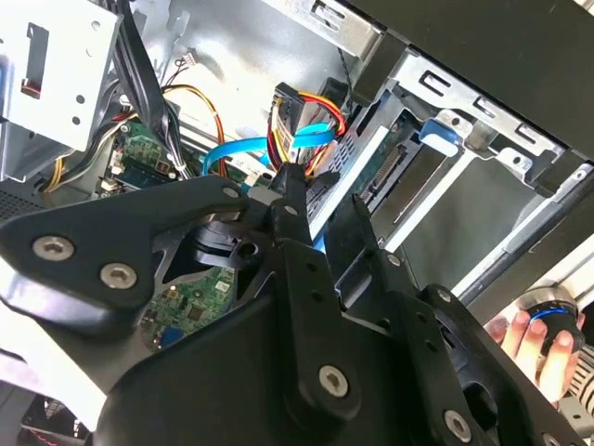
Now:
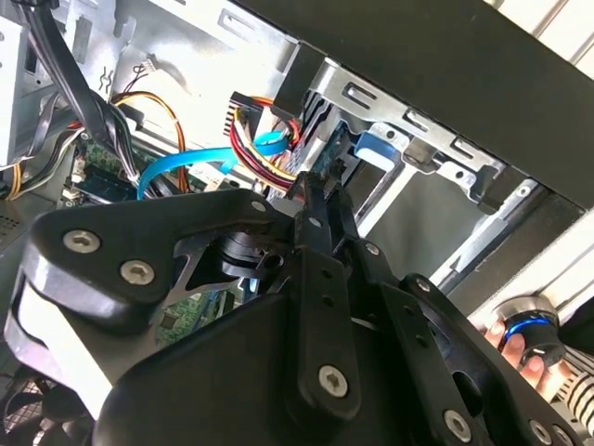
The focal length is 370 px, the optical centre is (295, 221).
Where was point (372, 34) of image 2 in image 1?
[456, 25]
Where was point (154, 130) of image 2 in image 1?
[191, 123]
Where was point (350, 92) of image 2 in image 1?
[426, 80]
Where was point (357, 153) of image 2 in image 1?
[423, 139]
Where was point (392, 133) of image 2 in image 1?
[457, 120]
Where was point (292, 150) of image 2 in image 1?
[340, 140]
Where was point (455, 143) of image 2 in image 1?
[519, 129]
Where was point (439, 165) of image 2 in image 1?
[494, 152]
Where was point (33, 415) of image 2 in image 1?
hidden
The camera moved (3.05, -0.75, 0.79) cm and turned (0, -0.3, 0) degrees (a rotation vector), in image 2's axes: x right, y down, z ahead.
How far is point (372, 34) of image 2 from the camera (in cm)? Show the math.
In image 1: (456, 25)
Lens distortion: small
With the camera's turn undone = (456, 25) rotated by (0, 0.3, 0) degrees = (458, 25)
Shift in x = 458 - 372 = 86 px
Pixels from centre = 458 - 295 = 163 px
Depth = (focal length · move right - pixels from centre · move ahead) / shift = (370 · 3.05 - 163 · 0.79) / 86 = (1128.5 - 128.77) / 86 = 999.73 / 86 = 11.6 cm
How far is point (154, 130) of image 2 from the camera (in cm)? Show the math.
In image 1: (191, 123)
Lens distortion: small
With the camera's turn undone = (191, 123) rotated by (0, 0.3, 0) degrees = (193, 123)
Shift in x = 193 - 154 = 39 px
Pixels from centre = 193 - 295 = -102 px
Depth = (focal length · move right - pixels from centre · move ahead) / shift = (370 · 3.05 - (-102) · 0.79) / 39 = (1128.5 - (-80.58)) / 39 = 1209.08 / 39 = 31.0 cm
